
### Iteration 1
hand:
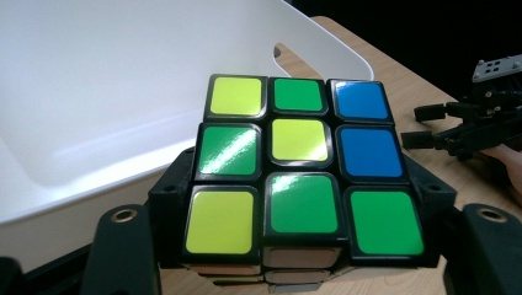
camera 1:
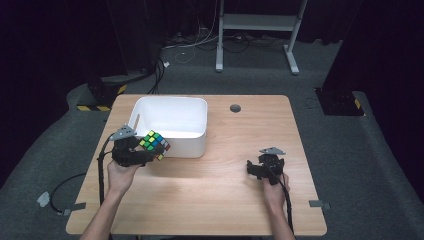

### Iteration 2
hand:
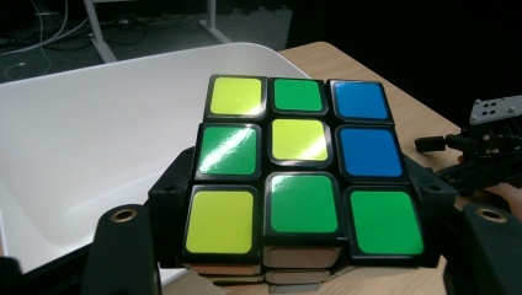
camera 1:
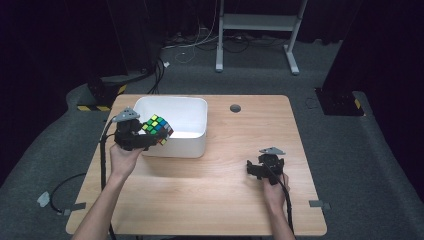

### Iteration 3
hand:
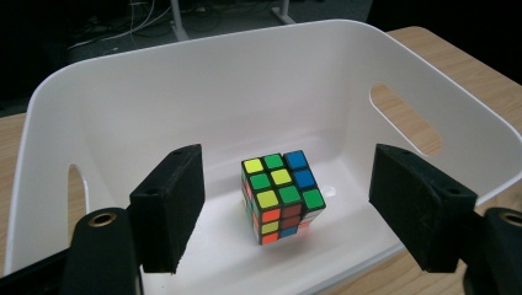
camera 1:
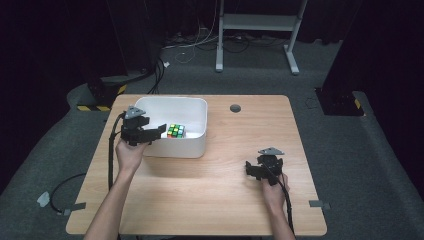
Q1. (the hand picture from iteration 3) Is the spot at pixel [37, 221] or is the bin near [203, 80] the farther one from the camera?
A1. the bin near [203, 80]

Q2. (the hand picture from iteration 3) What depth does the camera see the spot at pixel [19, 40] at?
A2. around 102.8 cm

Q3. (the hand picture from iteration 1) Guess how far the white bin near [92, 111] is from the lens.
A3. around 26.0 cm

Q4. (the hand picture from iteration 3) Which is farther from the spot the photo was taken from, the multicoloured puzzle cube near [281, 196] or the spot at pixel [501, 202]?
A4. the spot at pixel [501, 202]

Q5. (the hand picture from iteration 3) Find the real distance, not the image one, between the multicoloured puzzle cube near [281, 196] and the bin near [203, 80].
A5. around 11.5 cm

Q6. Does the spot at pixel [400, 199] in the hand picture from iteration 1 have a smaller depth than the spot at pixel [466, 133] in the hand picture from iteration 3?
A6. yes

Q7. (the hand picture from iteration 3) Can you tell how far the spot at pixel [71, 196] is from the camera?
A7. around 27.2 cm

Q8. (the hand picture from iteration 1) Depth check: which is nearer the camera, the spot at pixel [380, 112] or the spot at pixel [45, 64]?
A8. the spot at pixel [380, 112]

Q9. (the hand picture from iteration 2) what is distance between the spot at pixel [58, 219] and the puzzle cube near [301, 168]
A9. around 27.8 cm

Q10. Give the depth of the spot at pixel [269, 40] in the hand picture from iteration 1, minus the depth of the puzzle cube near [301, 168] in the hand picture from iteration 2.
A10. 21.4 cm

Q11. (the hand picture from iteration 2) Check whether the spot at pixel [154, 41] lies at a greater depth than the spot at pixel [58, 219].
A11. yes

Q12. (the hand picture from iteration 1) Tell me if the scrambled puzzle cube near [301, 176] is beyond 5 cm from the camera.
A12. yes

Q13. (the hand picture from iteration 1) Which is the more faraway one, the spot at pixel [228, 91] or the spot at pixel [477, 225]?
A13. the spot at pixel [228, 91]

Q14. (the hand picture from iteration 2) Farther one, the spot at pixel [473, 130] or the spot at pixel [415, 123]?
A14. the spot at pixel [415, 123]

